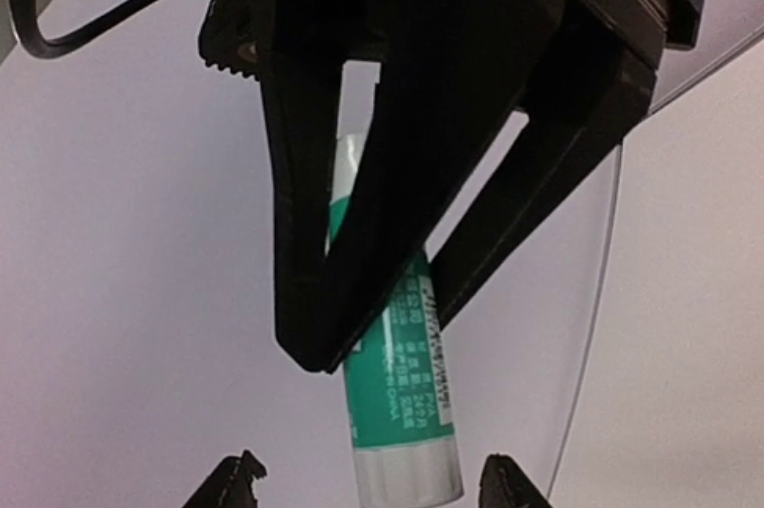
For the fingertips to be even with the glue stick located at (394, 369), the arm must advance 0.8 cm.
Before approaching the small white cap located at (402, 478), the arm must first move 0.6 cm to the right and 0.8 cm up.
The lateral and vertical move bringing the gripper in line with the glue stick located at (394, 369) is 0.4 cm to the right and 2.3 cm up.
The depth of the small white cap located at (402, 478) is 8.5 cm.
